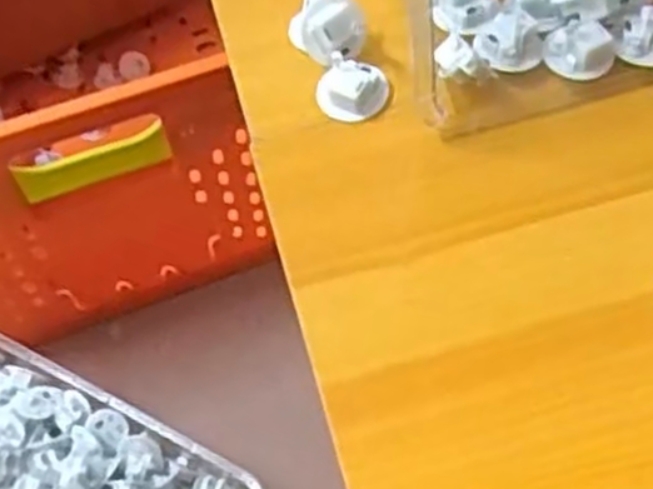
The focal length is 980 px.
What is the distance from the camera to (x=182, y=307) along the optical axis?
1.022 m

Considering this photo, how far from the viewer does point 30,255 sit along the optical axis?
2.800 ft

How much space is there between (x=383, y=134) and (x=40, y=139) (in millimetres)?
403

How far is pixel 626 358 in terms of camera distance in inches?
15.21

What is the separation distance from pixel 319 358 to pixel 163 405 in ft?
1.849

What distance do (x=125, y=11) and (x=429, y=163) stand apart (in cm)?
80.4

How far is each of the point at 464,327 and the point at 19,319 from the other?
2.021ft

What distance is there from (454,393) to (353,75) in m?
0.158

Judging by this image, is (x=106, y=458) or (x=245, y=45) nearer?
(x=245, y=45)

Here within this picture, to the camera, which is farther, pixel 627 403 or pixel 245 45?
pixel 245 45

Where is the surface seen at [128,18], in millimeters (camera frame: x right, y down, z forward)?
(-232, -265, 1165)

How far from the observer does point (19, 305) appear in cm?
89.8

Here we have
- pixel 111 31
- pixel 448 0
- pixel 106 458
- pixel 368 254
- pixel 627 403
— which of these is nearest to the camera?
pixel 627 403

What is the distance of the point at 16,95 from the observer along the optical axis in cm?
112.6

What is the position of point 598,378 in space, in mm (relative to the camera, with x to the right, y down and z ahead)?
(108, 53, 382)

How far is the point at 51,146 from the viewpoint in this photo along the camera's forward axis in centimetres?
77.6

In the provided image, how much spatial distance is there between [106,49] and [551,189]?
2.725 ft

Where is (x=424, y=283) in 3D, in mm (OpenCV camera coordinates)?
(41, 16, 408)

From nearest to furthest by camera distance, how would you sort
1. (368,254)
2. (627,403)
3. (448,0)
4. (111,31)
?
(627,403), (368,254), (448,0), (111,31)

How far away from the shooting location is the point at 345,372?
38.6 cm

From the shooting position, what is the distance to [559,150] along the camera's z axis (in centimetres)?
44.0

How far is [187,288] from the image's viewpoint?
1000mm

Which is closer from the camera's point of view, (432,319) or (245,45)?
(432,319)
